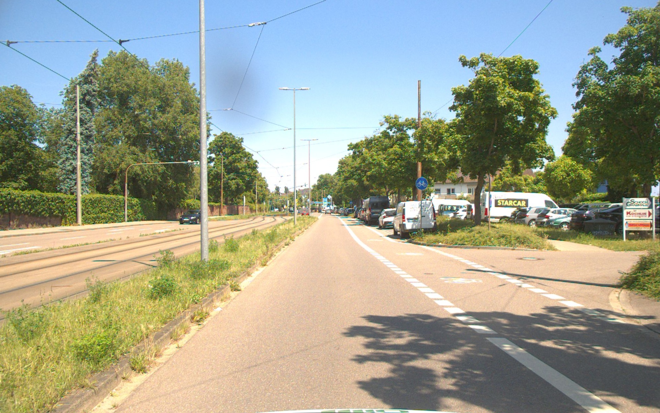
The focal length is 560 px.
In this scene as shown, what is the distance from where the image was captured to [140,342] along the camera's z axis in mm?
5781

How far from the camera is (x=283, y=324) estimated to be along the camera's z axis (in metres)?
7.38

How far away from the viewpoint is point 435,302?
9.35m

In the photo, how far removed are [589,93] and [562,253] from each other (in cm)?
851

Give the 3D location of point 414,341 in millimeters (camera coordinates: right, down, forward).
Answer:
(930, 1557, 6533)

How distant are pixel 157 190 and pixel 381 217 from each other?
3102 cm

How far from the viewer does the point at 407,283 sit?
11.6m

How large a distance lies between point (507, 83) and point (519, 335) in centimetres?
1907

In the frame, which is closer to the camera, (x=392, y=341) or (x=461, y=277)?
(x=392, y=341)

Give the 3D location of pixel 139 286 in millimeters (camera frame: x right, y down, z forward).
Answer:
(-3245, 1310, 9171)

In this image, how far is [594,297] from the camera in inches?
397

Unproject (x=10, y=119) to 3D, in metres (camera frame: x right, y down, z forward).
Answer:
(-29.05, -7.11, 49.66)

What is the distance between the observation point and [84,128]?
48941 millimetres

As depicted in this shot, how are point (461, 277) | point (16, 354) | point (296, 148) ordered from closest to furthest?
point (16, 354)
point (461, 277)
point (296, 148)

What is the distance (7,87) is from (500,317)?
56.8 meters

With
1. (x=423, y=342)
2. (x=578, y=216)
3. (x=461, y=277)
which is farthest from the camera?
(x=578, y=216)

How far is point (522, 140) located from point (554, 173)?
1473 inches

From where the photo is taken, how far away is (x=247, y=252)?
647 inches

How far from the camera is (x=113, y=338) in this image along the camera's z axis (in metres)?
5.10

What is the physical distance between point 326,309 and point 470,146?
801 inches

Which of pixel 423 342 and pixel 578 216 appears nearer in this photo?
pixel 423 342

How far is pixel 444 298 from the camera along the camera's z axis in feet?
32.0

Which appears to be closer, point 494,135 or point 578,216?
point 494,135
